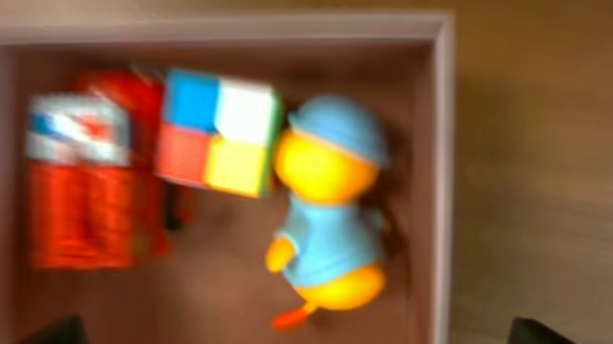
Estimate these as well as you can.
The range from the camera to the surface at [16, 334] is 22.8 centimeters.
The range from the camera to the surface at [135, 215] is 22.4 centimeters.
The range from the camera to the surface at [141, 57] is 22.5 centimeters.
The range from the camera to the surface at [465, 251] is 26.7 centimeters.
